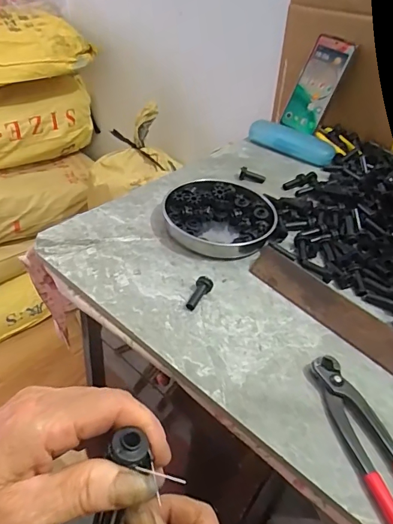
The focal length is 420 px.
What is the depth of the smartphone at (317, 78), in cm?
76.8
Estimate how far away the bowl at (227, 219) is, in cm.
53.1
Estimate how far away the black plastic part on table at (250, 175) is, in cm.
63.1
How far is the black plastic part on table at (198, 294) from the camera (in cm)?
43.5
